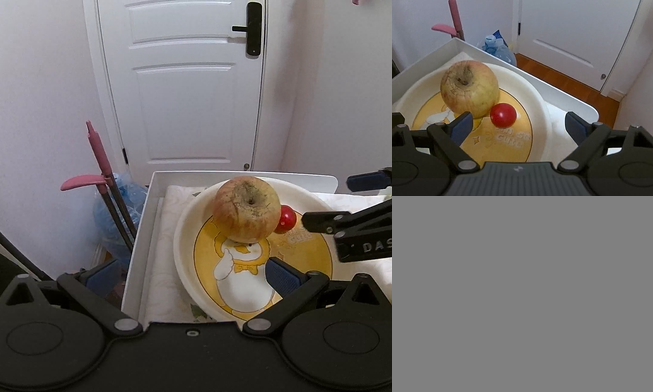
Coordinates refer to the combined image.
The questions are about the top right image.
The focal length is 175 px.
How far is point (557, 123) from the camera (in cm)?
22.9
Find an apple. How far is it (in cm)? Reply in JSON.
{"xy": [470, 90], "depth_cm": 19.0}
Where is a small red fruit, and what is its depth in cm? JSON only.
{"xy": [503, 115], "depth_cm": 20.6}
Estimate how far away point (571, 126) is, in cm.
12.2
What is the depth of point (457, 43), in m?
0.303
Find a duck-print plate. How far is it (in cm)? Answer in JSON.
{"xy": [539, 109], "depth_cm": 21.5}
